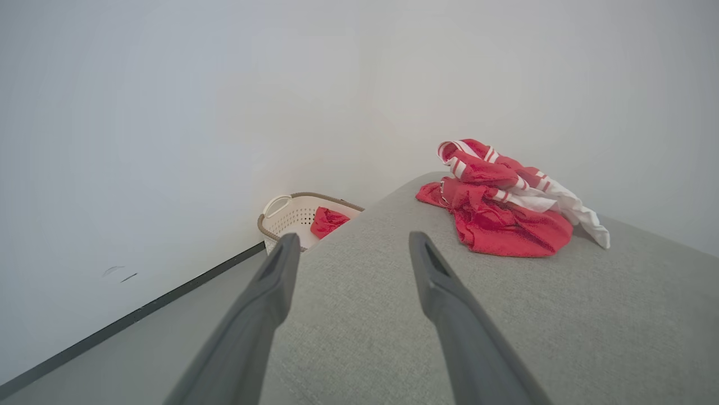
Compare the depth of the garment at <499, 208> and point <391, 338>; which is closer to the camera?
point <391, 338>
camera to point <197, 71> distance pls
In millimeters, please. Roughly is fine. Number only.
513
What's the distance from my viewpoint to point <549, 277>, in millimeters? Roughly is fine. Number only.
292
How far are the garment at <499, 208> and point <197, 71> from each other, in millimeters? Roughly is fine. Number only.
567
